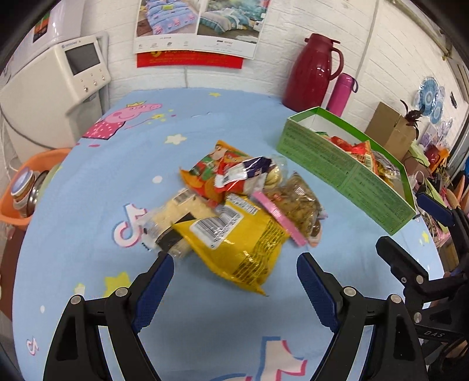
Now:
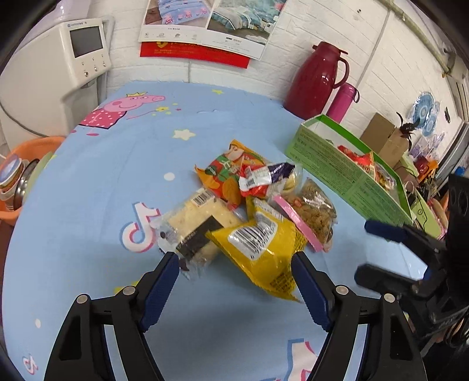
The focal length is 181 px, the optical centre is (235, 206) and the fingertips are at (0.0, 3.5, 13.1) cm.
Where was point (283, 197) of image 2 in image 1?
[264, 193]
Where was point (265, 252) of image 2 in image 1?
[223, 241]
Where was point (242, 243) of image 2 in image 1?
[202, 232]
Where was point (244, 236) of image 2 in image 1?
[204, 227]
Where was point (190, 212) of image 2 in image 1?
[171, 210]
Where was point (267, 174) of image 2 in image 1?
[242, 170]
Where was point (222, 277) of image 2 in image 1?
[196, 270]
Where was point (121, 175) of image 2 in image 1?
[116, 181]
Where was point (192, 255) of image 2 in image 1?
[169, 248]
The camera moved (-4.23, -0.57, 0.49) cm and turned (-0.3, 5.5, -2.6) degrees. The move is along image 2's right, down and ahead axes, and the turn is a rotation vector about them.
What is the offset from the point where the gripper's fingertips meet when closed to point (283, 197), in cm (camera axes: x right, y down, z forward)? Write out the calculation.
In image 1: (264, 193)
Lens distortion: small
Corrected for the turn = (264, 193) rotated by (0.3, -5.5, 2.6) degrees = (247, 193)
Shift in x = 247 − 283 = -36 px
Pixels from centre = 247 − 235 = 12 px
Depth = (focal length × move right − pixels from centre × move ahead) / shift = (181 × (-4.23) − 12 × 0.49) / (-36) = (-765.63 − 5.88) / (-36) = -771.51 / (-36) = 21.4 cm
Right of the camera ≈ 5.9 cm
Down from the camera ≈ -1.0 cm
Offset = (right, down, depth) − fingertips = (5.9, -1.0, 21.4) − (0.0, 3.5, 13.1) = (5.9, -4.5, 8.3) cm
Between the fingers? no
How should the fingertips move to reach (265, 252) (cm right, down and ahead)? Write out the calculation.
In image 1: (223, 241)
Lens distortion: small
Corrected for the turn = (223, 241) rotated by (0.3, -5.5, 2.6) degrees = (204, 239)
Shift in x = 204 − 265 = -61 px
Pixels from centre = 204 − 235 = -31 px
Depth = (focal length × move right − pixels from centre × move ahead) / shift = (181 × (-4.23) − (-31) × 0.49) / (-61) = (-765.63 − (-15.19)) / (-61) = -750.44 / (-61) = 12.3 cm
Right of the camera = (x − centre x) × depth / focal length = (265 − 235) × 12.3 / 181 = 2.0 cm
Down from the camera = (y − centre y) × depth / focal length = (252 − 206) × 12.3 / 181 = 3.1 cm
Offset = (right, down, depth) − fingertips = (2.0, 3.1, 12.3) − (0.0, 3.5, 13.1) = (2.0, -0.4, -0.8) cm
Between the fingers? maybe
